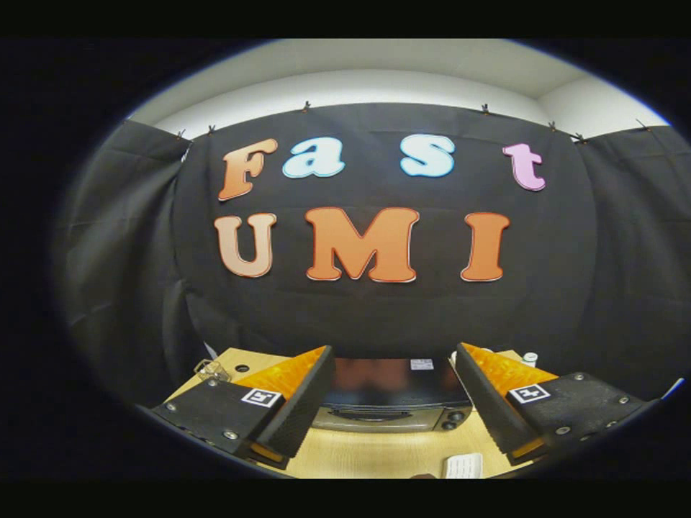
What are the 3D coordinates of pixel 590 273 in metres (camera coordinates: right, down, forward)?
(1.113, 0.064, 0.637)

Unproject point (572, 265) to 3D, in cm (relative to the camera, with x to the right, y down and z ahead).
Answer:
(96.6, 1.7, 66.4)

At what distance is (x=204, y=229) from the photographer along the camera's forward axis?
96.8 centimetres

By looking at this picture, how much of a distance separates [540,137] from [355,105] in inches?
32.69

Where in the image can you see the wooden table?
(366,453)

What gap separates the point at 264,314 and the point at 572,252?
4.596 ft

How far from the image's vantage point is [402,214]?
795mm

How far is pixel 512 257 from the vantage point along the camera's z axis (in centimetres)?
73.3

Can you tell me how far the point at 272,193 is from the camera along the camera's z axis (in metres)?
0.881

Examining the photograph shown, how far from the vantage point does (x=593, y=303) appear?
63.7cm

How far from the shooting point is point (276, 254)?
3.005 ft

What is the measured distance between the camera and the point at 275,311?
0.961m

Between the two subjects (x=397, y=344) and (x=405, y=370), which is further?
(x=397, y=344)

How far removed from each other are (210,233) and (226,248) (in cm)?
13.1

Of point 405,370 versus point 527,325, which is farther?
point 527,325

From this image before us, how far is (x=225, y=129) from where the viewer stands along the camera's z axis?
2.929 feet

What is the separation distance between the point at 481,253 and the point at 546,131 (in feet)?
2.613
